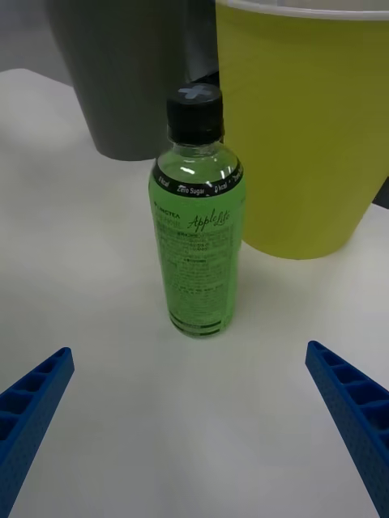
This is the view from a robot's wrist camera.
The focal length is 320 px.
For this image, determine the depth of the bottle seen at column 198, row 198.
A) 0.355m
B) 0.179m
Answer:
B
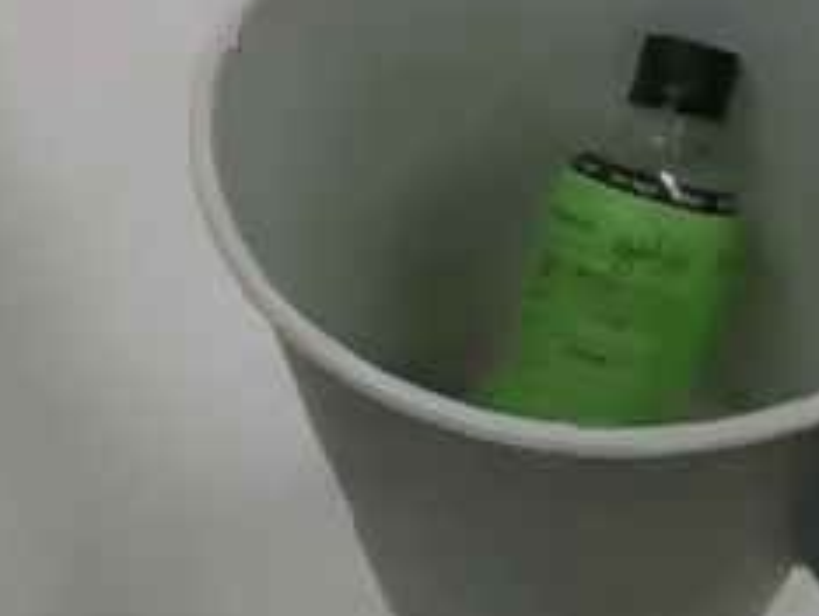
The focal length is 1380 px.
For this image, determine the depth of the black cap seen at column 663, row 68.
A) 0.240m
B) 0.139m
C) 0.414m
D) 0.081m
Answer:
C
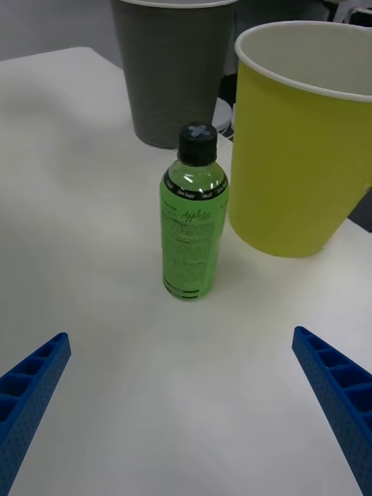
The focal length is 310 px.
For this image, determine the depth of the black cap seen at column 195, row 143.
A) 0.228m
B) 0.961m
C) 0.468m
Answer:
A
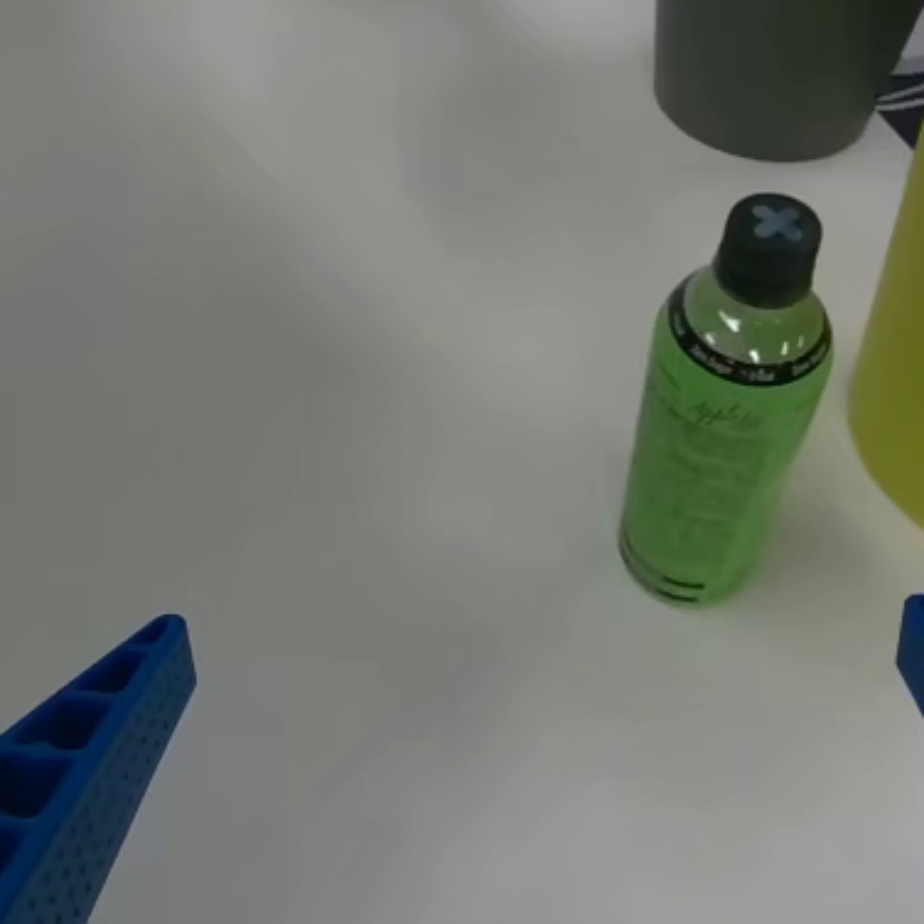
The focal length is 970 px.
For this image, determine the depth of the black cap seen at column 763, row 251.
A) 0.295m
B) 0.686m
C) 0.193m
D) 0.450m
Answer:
A
